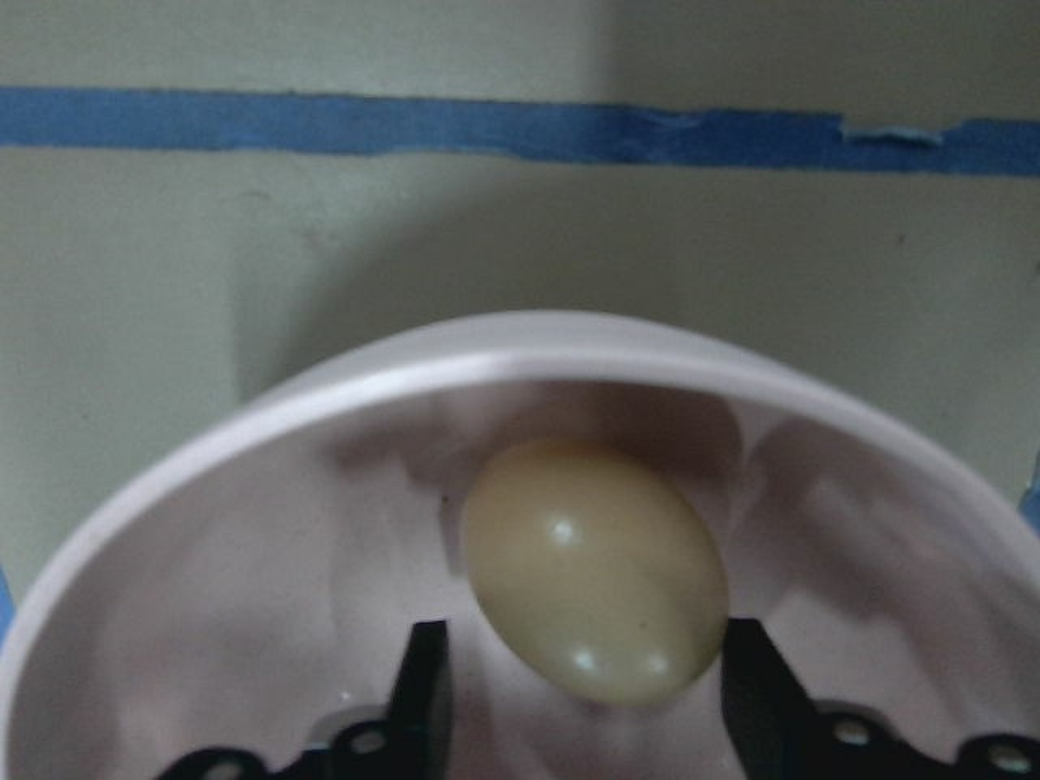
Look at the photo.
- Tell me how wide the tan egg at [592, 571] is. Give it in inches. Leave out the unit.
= 2.0
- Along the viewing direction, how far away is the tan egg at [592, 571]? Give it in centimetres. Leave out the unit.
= 12.4
